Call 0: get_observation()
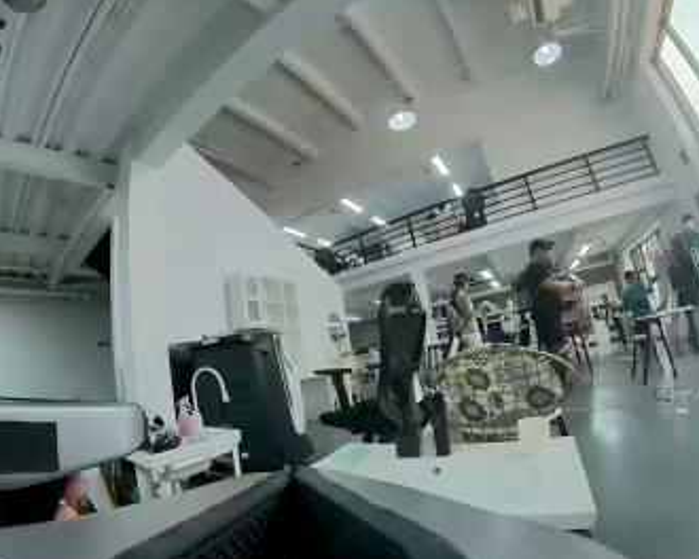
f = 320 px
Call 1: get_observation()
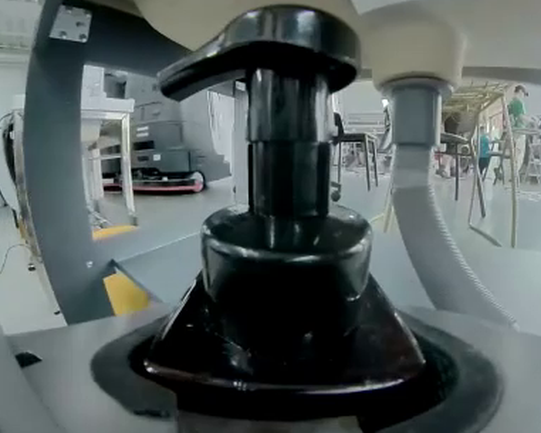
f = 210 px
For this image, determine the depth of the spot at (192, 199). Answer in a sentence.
I'd estimate 1.17 m.
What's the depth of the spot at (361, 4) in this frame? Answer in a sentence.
I'd say 0.09 m.
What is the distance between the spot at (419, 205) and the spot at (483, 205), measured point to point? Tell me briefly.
Looks like 1.04 m.
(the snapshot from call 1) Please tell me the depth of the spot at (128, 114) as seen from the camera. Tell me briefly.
Somewhere near 0.76 m.
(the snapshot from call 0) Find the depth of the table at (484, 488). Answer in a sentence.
I'd say 0.58 m.
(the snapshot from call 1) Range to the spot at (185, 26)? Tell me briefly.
Approximately 0.15 m.
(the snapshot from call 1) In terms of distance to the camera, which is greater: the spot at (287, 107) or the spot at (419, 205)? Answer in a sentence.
That would be the spot at (419, 205).
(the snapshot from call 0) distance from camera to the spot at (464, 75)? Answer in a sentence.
It's about 5.72 m away.
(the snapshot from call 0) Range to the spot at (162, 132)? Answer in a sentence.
The camera is 1.74 m from the spot at (162, 132).
